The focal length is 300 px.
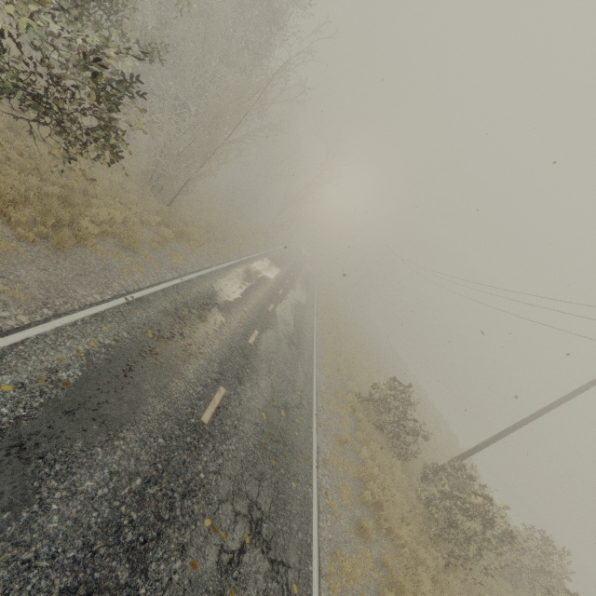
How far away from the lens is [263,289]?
18969 mm

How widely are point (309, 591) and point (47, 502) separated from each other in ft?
16.0

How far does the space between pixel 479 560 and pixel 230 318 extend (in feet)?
39.2

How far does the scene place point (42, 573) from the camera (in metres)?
3.31

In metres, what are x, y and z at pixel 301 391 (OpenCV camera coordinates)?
(0.13, 3.74, 11.90)

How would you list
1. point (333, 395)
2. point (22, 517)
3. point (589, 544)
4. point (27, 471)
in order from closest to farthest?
point (22, 517) < point (27, 471) < point (333, 395) < point (589, 544)

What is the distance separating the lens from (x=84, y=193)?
11406 millimetres

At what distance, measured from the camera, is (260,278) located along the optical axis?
20.5 m

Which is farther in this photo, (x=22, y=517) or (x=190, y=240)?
(x=190, y=240)

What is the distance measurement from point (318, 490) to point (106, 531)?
223 inches

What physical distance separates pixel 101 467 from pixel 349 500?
24.4 ft

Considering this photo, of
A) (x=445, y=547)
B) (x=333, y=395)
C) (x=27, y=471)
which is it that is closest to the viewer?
(x=27, y=471)

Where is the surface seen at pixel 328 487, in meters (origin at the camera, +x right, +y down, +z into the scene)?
(0.89, 5.60, 8.80)

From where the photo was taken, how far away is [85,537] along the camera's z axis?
3797 mm

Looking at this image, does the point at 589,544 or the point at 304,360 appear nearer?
the point at 304,360

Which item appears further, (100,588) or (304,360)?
(304,360)

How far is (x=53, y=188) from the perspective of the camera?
9.45 m

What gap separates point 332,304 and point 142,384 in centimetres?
2968

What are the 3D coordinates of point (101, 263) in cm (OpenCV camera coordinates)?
(-591, -105, 898)

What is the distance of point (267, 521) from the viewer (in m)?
6.07

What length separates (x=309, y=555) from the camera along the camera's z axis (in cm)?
628

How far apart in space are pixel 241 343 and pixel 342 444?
218 inches
